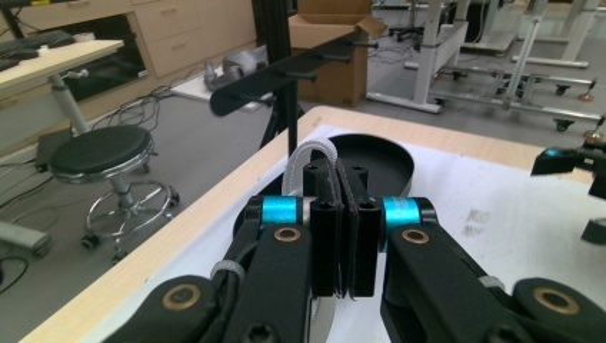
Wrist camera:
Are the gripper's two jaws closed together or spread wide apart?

The gripper's jaws are closed together.

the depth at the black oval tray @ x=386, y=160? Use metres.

It's about 0.48 m away.

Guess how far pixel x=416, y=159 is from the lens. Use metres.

0.49 m.

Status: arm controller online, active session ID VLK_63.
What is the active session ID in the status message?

VLK_63

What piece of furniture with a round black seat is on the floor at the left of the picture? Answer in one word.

Stool

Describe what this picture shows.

A black robot gripper with blue bands reaches over a white-covered wooden table holding a round black container, in a room with a stool, drawers, a cardboard box and metal-legged tables.

